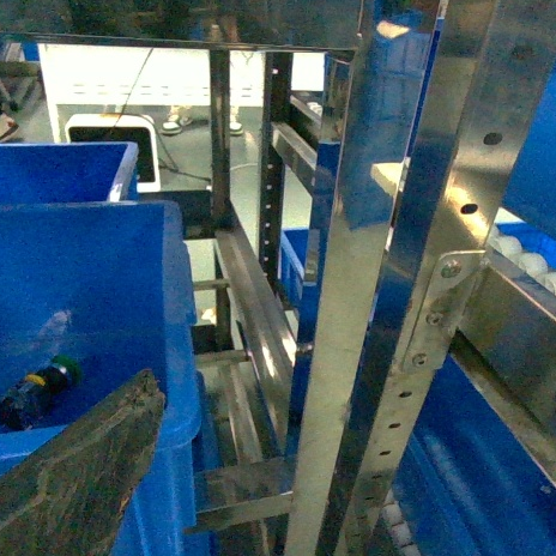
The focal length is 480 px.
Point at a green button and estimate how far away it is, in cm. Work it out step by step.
Position in the image: (37, 392)
Opposite edges: (25, 377), (51, 408)
Apparent size = sqrt((51 - 25)^2 + (408 - 377)^2) = 40 px
True size ≈ 4.1 cm
Depth = focal length * true size / apparent size = 480 * 4.1 / 40 = 49.2 cm
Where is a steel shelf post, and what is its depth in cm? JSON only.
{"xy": [427, 257], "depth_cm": 34.5}
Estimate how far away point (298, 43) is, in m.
0.195
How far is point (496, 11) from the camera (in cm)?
24.9
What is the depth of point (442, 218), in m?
0.326
